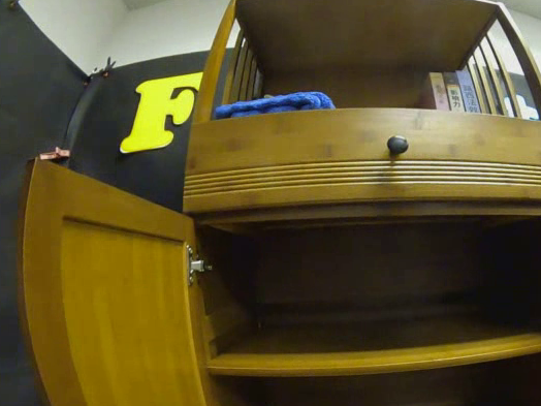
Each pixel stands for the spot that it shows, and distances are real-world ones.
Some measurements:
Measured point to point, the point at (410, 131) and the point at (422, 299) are 18 inches apart.
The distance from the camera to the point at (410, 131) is 16 inches.
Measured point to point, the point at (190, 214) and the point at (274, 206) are 4 inches apart.
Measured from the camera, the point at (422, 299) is 25 inches away.
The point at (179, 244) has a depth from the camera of 15 inches.
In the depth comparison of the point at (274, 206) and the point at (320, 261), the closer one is the point at (274, 206).
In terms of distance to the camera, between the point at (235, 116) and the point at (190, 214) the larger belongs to the point at (235, 116).
